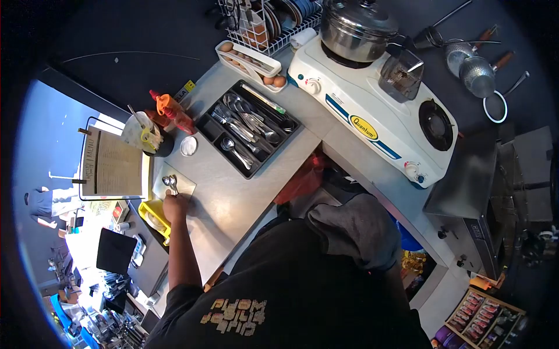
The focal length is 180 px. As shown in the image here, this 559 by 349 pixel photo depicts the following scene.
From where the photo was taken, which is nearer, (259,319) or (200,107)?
(259,319)

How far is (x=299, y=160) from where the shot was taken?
609 millimetres

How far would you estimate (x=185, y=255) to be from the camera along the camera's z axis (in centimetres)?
38.0

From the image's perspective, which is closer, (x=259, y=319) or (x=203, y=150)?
(x=259, y=319)

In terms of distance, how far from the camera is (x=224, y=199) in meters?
0.595

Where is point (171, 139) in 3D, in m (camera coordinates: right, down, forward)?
(-0.479, -0.172, 0.581)

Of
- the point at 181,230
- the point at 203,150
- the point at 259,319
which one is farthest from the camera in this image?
the point at 203,150

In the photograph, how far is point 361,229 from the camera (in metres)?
0.279

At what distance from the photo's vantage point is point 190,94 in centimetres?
60.5

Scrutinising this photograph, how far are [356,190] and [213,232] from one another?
1.191 metres

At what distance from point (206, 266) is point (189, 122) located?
1.732ft

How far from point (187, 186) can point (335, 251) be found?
566 mm

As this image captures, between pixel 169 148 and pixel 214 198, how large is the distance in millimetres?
281

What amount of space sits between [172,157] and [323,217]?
61.0 cm

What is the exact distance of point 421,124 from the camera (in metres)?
0.503

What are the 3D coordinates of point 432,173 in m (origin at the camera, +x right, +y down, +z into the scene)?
(0.516, -0.034, 0.506)

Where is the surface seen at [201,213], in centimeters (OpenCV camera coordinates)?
(-33.4, 11.4, 59.3)

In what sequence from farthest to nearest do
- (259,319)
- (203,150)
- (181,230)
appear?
1. (203,150)
2. (181,230)
3. (259,319)

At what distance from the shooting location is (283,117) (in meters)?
0.573

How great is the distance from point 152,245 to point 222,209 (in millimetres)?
311

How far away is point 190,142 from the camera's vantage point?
1.941 feet

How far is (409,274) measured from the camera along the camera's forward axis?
1194 mm

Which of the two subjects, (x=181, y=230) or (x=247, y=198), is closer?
(x=181, y=230)
